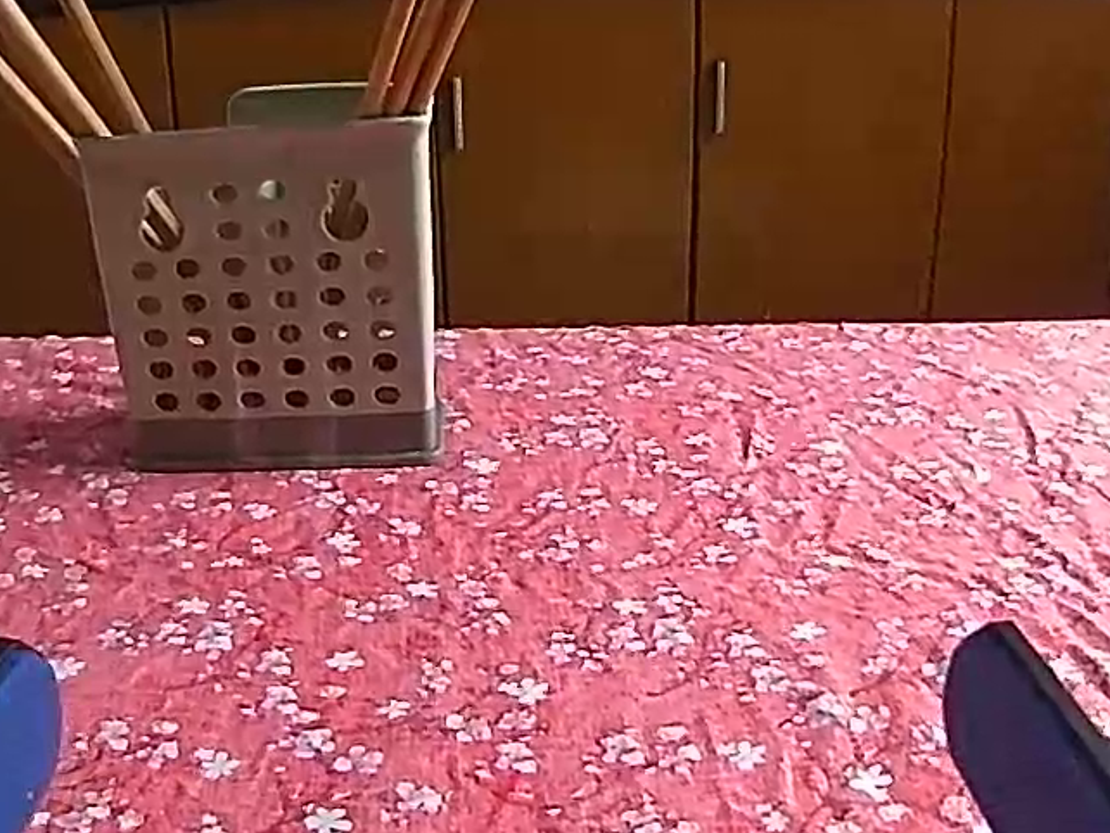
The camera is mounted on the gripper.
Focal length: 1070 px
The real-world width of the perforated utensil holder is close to 5.1 in.
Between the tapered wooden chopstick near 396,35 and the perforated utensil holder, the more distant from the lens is the perforated utensil holder.
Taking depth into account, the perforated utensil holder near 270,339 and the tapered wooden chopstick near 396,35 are 5.1 in apart.
